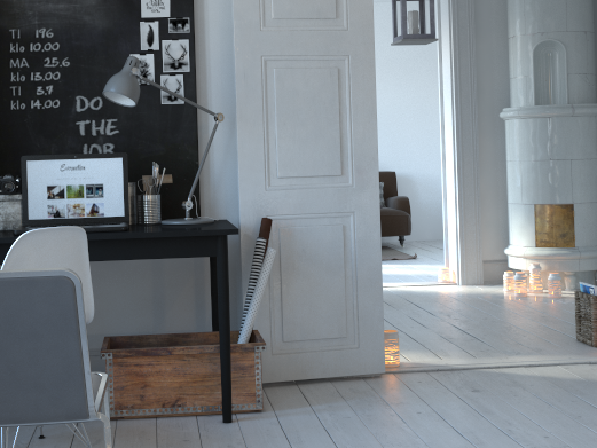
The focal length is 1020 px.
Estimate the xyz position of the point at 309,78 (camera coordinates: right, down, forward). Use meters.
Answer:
(0.05, -0.66, 4.59)

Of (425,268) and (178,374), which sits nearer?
(178,374)

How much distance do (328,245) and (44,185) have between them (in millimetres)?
1311

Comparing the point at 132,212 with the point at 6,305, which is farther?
the point at 132,212

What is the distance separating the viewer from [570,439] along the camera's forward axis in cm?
373

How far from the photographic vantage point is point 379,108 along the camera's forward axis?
11902 millimetres

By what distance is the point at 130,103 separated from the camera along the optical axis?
4.19m

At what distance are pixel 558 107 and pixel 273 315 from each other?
364cm

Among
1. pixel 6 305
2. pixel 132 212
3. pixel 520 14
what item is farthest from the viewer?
pixel 520 14

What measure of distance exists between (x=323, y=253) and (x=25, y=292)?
2.51 metres

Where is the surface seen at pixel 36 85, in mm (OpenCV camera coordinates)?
(-1182, -624, 4485)

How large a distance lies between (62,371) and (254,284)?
2.10m

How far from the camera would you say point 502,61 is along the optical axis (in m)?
7.97

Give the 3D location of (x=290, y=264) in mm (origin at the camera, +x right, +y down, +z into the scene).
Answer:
(-38, 179, 4613)

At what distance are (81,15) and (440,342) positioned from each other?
8.58ft

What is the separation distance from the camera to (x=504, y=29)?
7.96 meters

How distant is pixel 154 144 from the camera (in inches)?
180

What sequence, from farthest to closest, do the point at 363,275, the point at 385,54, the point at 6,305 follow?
the point at 385,54 → the point at 363,275 → the point at 6,305

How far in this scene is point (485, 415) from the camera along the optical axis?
4074mm

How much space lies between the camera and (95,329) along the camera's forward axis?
465cm

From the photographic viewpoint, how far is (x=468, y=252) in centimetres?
797

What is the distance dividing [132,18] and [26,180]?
909mm

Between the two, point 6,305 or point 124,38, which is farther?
point 124,38
